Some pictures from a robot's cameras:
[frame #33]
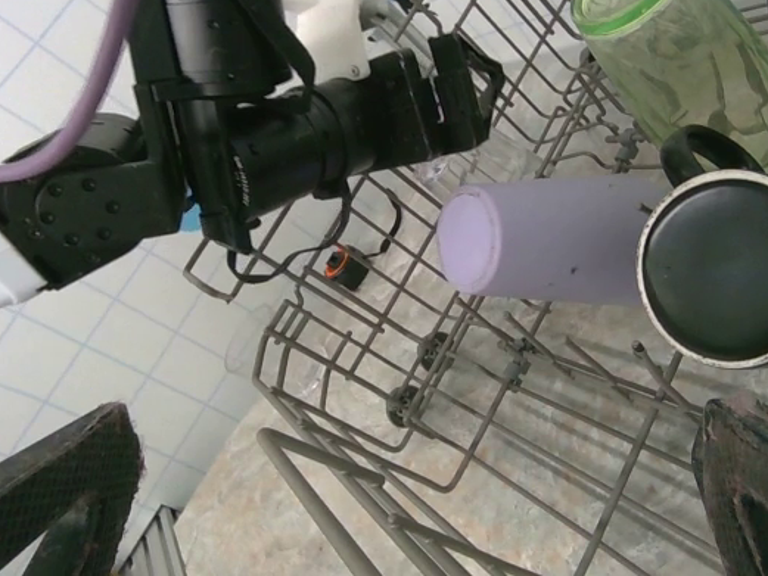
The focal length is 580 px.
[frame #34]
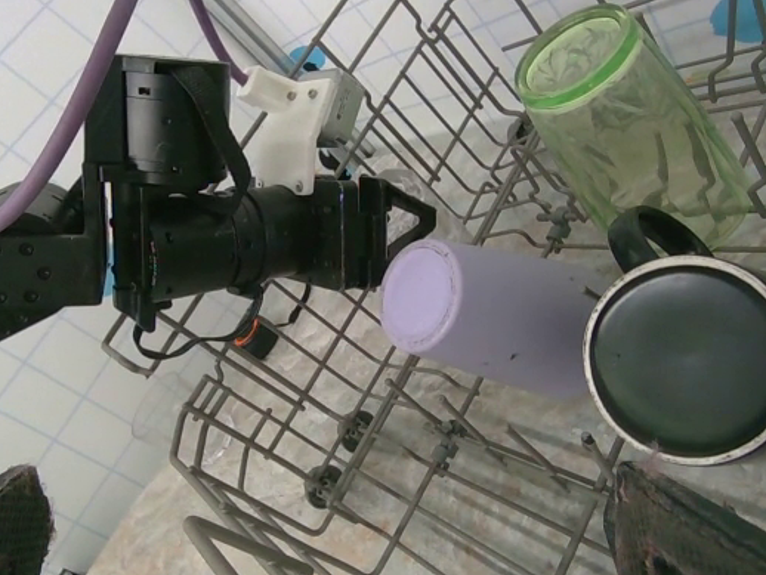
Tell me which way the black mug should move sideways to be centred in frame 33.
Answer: left
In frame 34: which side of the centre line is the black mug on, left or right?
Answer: right
